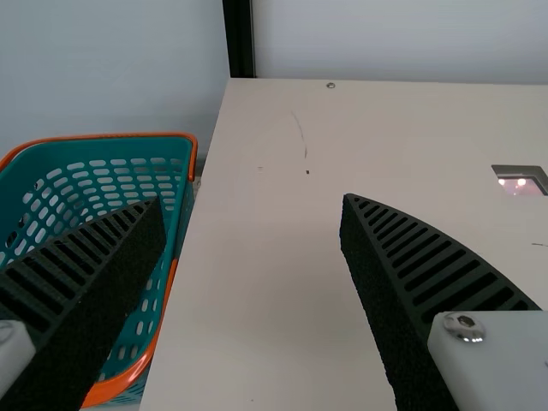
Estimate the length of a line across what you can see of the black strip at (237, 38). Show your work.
Physical size ≈ 4.0 cm
Edges: (227, 39), (253, 37)
Size in the image = √((253 − 227)² + (39 − 37)²) = 26 px
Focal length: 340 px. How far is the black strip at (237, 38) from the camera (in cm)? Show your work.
Depth = focal length × physical size ÷ size in the image = 340 × 4.0 ÷ 26 = 52.3 cm
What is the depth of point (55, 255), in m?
0.090
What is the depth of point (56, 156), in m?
0.537
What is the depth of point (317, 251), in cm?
33.5
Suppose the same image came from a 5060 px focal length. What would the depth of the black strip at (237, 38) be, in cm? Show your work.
Depth = focal length × physical size ÷ size in the image = 5060 × 4.0 ÷ 26 = 778.5 cm
